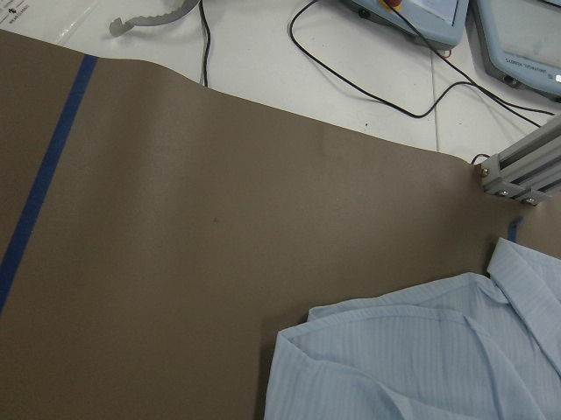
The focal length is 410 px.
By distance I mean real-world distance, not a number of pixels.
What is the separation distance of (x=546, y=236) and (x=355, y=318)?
9.19 inches

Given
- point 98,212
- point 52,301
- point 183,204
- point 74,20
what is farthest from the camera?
point 74,20

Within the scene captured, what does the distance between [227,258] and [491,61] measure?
56.1 centimetres

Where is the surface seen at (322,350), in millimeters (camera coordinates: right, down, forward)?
(29, 99, 291)

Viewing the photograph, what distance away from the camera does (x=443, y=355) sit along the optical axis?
0.32m

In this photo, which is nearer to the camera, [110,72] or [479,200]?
[110,72]

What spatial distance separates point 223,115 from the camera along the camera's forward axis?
34.0 centimetres

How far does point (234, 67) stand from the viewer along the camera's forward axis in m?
0.50

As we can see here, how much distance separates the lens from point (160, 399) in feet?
0.82

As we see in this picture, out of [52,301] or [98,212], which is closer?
[52,301]

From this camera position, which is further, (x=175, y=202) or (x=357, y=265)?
(x=357, y=265)

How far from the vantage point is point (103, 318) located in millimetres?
256

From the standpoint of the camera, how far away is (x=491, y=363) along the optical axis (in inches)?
12.99

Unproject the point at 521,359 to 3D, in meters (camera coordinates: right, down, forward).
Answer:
(0.203, 0.124, 0.341)

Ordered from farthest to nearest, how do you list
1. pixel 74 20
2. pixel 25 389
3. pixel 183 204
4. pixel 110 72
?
1. pixel 74 20
2. pixel 110 72
3. pixel 183 204
4. pixel 25 389

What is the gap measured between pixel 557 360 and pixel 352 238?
21.0cm

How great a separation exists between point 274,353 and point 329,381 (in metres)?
0.04

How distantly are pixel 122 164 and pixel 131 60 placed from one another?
0.09 meters

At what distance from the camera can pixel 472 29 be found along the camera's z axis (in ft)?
2.23

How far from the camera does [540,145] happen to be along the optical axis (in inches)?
13.47

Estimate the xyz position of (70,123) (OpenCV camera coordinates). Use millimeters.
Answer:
(-153, -65, 297)

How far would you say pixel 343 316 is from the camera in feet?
1.00

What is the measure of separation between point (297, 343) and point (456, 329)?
0.452ft
